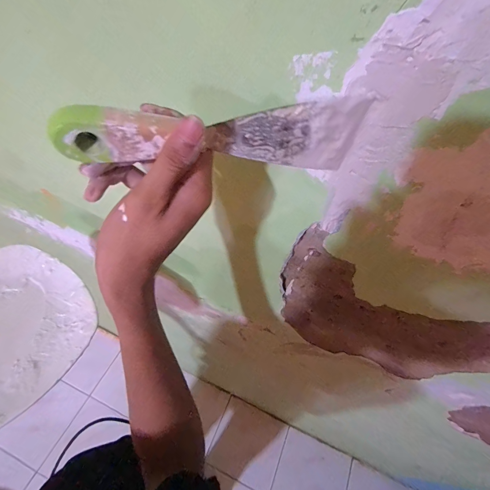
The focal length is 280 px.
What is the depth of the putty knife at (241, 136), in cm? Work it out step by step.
Edges: (52, 142), (357, 132)
True size across the view: about 20.6 cm
Size in pixels = sqrt((357 - 52)^2 + (142 - 132)^2) = 305 px
Depth = focal length * true size / size in pixels = 280 * 20.6 / 305 = 18.9 cm
